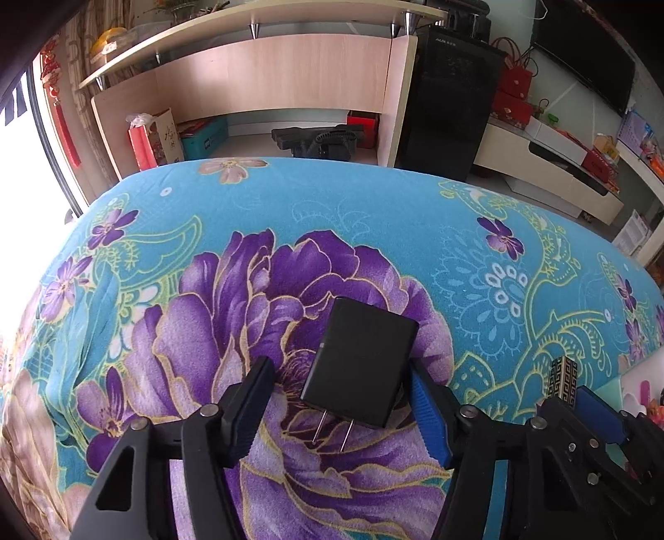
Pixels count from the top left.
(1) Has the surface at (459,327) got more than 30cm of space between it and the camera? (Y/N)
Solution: N
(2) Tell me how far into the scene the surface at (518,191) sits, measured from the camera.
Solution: 106.4cm
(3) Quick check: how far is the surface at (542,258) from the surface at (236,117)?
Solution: 157.4cm
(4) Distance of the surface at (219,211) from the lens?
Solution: 18.3cm
